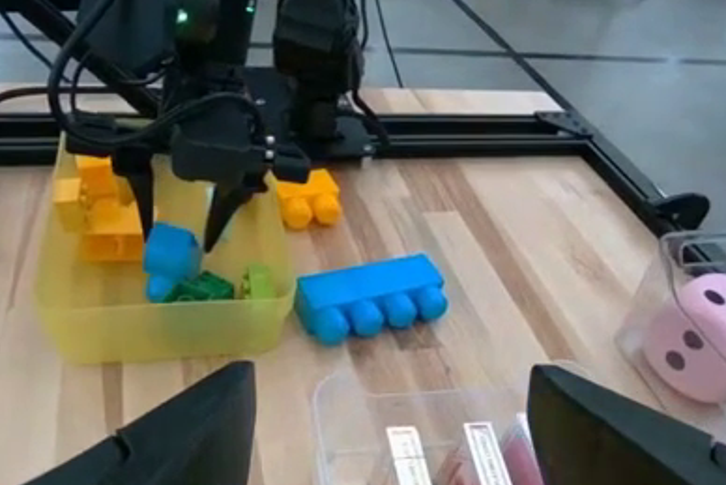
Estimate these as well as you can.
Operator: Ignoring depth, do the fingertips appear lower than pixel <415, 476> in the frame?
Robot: No
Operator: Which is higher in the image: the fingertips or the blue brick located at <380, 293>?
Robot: The blue brick located at <380, 293>
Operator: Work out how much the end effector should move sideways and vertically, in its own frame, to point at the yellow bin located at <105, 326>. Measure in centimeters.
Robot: Left: 17.3 cm, down: 12.2 cm
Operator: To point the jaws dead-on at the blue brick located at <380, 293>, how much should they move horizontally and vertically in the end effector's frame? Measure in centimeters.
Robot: Right: 2.6 cm, down: 13.3 cm
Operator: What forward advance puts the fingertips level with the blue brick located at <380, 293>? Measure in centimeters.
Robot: 38.5 cm
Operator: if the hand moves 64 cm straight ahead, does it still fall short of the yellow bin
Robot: No
